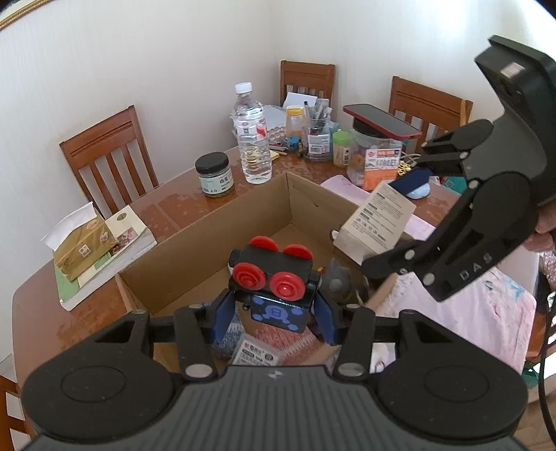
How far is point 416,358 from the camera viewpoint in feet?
0.193

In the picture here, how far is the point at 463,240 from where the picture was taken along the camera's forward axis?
109mm

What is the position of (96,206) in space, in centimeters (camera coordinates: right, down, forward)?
(-83.4, -12.7, 100.1)

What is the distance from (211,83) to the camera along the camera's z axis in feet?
3.798

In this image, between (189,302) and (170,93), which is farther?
(170,93)

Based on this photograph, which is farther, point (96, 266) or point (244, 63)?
point (244, 63)

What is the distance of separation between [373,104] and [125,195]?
4.215 feet

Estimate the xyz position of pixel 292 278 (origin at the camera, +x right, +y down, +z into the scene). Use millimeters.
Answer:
(8, 21, 119)

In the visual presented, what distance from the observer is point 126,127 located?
0.946 metres

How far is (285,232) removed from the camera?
0.441m

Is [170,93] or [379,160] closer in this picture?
[379,160]

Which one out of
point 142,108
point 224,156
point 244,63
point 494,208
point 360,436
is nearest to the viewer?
point 360,436

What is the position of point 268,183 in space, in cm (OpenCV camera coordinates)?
(-0.9, -7.2, 37.2)

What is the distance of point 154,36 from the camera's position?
0.832 metres

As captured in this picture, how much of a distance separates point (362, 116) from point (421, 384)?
1.531 ft

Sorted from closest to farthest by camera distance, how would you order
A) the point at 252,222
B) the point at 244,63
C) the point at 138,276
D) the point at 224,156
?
the point at 138,276
the point at 252,222
the point at 224,156
the point at 244,63

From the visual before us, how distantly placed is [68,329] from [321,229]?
18.72 inches

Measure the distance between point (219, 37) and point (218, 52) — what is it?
0.093m

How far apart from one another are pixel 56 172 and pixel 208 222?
41.35 inches

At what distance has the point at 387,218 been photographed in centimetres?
19.0

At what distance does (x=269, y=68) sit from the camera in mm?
1326

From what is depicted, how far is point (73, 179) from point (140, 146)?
364mm

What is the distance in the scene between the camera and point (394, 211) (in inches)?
7.71
